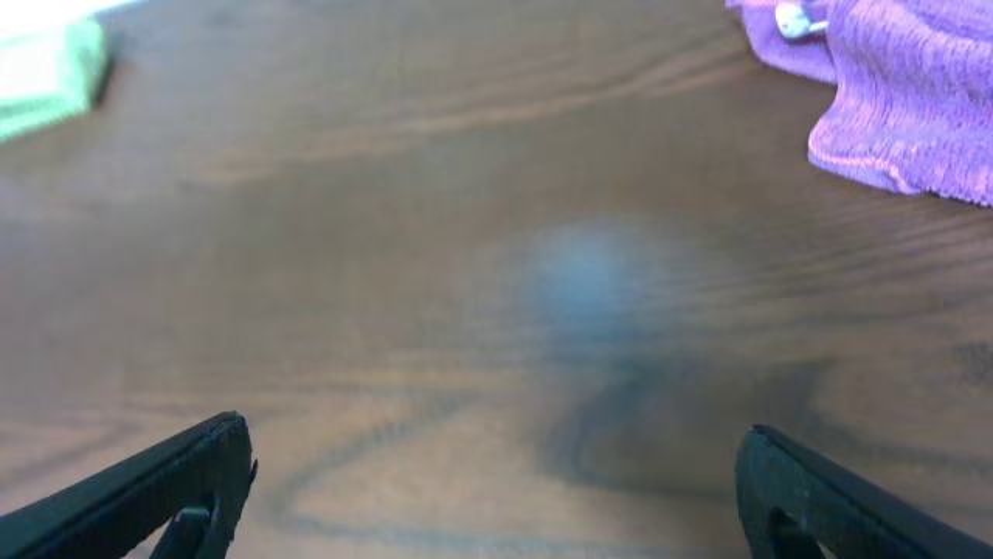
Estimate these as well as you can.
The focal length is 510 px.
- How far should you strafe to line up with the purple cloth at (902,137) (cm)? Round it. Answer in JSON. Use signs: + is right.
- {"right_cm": 19}
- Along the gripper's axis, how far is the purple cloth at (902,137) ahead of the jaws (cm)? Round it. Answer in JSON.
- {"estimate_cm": 17}
